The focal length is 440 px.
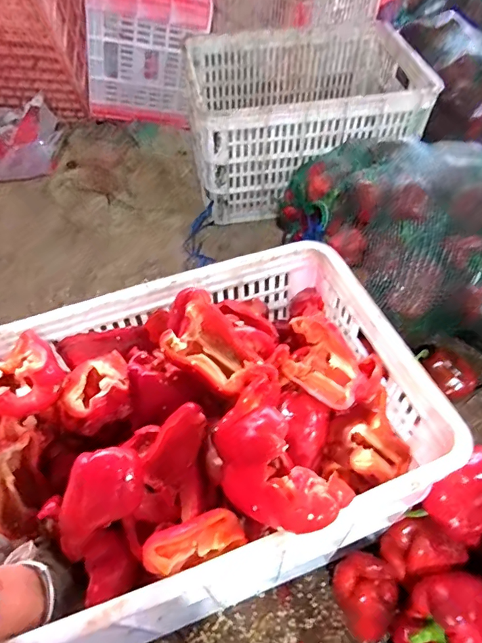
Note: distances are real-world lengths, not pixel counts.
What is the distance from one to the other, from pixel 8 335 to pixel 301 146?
0.684 meters

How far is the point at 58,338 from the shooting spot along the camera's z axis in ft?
1.910

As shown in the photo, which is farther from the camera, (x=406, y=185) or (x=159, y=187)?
(x=159, y=187)

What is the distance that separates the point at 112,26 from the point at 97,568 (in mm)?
1109

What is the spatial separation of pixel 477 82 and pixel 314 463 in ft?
3.226

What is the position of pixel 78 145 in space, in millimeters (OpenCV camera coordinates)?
(-445, -481, 1203)

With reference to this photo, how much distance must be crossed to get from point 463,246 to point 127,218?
2.429 feet

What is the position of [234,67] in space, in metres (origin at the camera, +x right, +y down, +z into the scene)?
(-0.015, -0.624, 1.081)

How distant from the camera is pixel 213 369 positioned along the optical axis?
475mm

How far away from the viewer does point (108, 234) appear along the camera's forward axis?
1035mm

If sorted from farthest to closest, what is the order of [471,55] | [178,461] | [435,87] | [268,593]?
[471,55]
[435,87]
[268,593]
[178,461]

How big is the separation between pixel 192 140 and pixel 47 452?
0.951m

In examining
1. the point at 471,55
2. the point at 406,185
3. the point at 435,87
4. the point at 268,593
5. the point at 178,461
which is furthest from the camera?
the point at 471,55

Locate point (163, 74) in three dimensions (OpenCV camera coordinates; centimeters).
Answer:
(-19.9, -63.2, 112.7)

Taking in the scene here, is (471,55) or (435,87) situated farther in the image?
(471,55)

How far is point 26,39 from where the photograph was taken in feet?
3.229

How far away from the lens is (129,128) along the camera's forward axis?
1.212 m

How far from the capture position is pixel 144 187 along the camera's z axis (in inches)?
43.45

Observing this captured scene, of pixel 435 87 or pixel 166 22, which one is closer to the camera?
pixel 435 87

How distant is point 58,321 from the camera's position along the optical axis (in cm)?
56.5

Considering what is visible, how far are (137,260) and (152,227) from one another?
0.102m

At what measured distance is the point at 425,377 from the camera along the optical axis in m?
0.487

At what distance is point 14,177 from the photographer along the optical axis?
1.107 m
